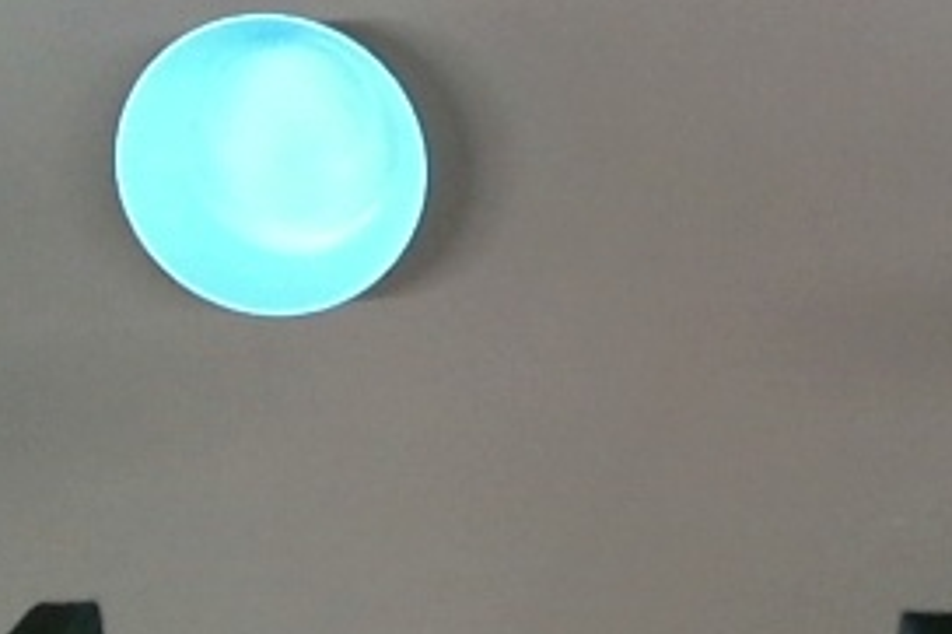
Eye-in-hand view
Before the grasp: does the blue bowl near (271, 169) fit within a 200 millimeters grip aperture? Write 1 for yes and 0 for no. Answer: 1
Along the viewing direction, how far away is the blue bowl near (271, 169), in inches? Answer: 22.1
